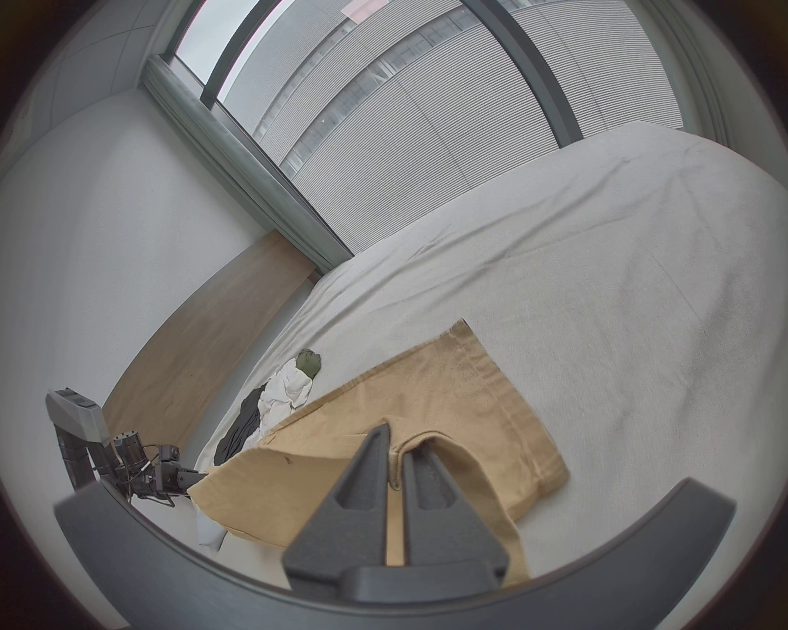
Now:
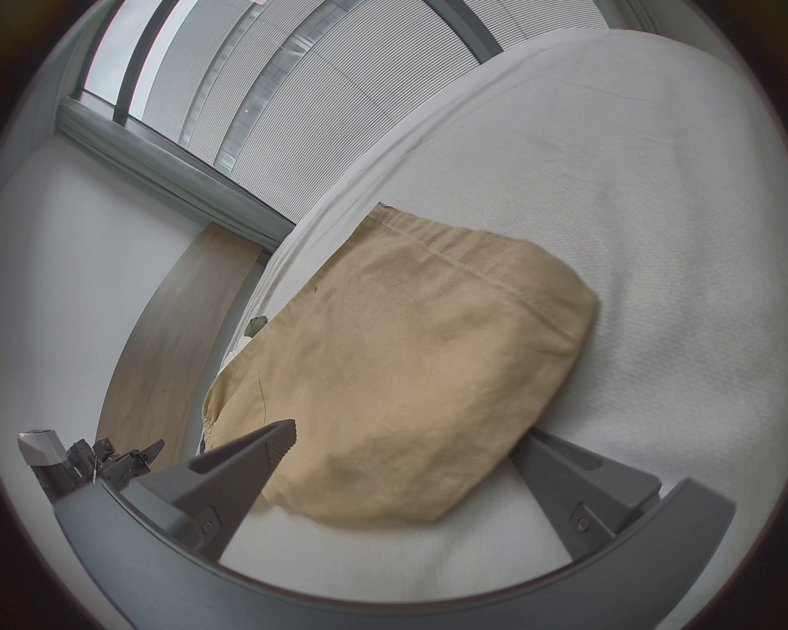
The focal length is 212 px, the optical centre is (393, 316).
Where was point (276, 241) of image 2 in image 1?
[329, 264]
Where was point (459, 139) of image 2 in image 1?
[540, 281]
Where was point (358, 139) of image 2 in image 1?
[430, 193]
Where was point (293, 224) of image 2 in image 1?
[350, 253]
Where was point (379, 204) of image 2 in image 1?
[462, 321]
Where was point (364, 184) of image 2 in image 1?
[440, 268]
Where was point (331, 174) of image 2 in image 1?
[396, 218]
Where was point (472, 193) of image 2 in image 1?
[541, 365]
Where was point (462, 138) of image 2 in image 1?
[543, 281]
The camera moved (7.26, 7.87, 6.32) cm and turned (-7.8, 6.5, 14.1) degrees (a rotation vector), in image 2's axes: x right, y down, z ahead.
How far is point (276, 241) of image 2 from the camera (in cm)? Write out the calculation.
Match in image 1: (329, 264)
Lens distortion: too large to triangulate
Estimated depth: about 117.2 cm
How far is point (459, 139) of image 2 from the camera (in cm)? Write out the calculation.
Match in image 1: (540, 281)
Lens distortion: too large to triangulate
Estimated depth: about 19.6 cm
